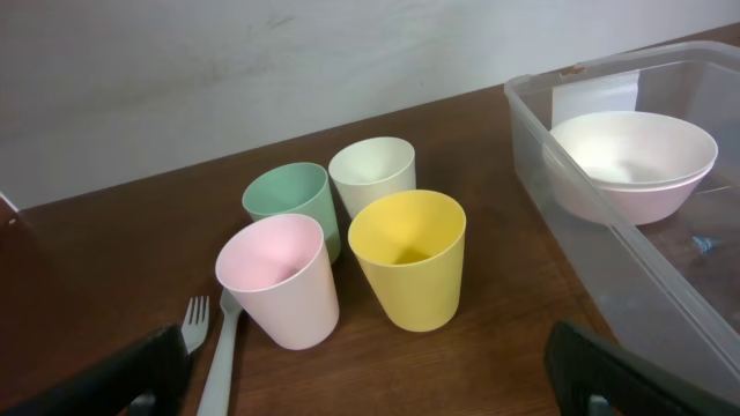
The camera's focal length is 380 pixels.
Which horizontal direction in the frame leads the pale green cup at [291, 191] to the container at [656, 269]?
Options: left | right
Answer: right
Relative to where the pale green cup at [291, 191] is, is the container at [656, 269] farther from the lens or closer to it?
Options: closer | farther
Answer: closer
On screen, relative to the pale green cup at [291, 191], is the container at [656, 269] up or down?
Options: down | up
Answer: down
